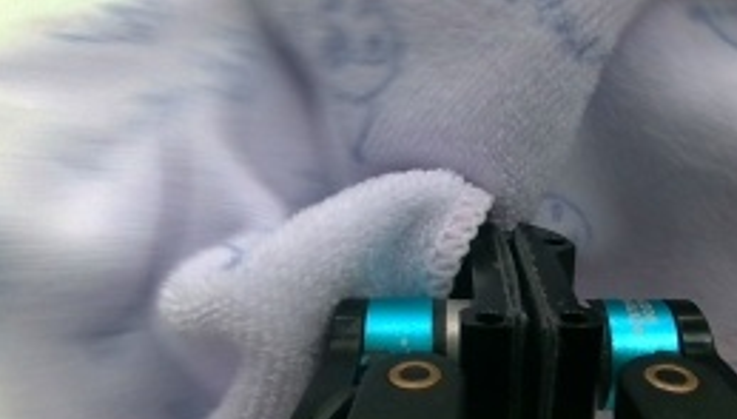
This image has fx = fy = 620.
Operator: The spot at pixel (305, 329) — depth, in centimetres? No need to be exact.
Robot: about 9 centimetres
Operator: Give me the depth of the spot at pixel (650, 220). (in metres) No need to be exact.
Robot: about 0.11 metres
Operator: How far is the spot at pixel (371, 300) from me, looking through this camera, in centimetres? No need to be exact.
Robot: about 9 centimetres
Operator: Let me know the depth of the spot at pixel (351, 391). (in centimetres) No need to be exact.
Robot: about 7 centimetres
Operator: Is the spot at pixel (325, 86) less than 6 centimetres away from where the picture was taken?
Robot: no
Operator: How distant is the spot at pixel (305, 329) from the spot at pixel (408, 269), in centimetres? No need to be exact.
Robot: about 2 centimetres
